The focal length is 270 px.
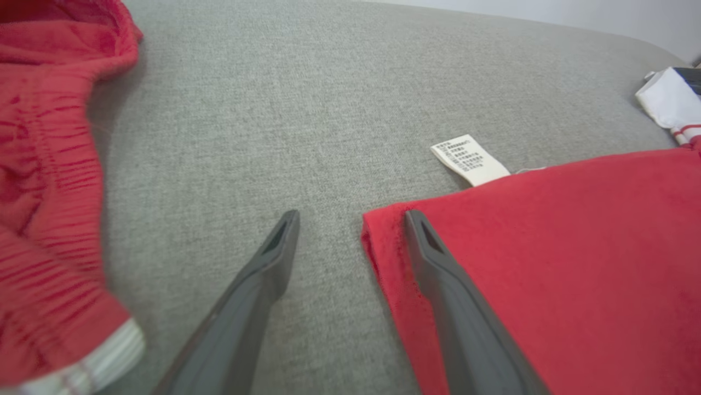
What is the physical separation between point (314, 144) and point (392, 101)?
54 millimetres

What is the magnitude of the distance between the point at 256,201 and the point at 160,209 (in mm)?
31

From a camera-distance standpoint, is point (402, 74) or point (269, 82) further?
point (402, 74)

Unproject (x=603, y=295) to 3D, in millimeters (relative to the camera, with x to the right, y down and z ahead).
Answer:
(103, 35, 104)

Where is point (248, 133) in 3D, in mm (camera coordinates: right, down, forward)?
(-43, -32, 111)

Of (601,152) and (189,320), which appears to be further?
(601,152)

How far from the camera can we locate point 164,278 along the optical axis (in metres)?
0.078

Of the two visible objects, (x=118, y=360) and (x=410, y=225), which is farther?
(x=410, y=225)

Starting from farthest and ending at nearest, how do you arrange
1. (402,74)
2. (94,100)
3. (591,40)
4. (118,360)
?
(591,40), (402,74), (94,100), (118,360)

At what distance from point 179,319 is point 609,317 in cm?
15.4

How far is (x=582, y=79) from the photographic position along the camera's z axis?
207 mm

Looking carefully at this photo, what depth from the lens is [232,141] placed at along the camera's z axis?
10.7 centimetres

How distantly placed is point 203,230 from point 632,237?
0.188 m

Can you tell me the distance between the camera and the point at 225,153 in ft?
0.339

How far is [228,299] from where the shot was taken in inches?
2.59

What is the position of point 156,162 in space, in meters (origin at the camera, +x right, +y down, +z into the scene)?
(-0.073, -0.018, 0.096)

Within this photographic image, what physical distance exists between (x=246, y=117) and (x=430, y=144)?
8.6 cm

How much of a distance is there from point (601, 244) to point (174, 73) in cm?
21.4

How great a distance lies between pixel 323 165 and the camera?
110 millimetres

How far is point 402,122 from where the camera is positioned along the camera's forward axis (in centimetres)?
13.2

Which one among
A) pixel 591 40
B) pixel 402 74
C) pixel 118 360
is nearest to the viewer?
pixel 118 360

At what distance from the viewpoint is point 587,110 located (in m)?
0.180

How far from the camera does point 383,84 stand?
0.146 metres
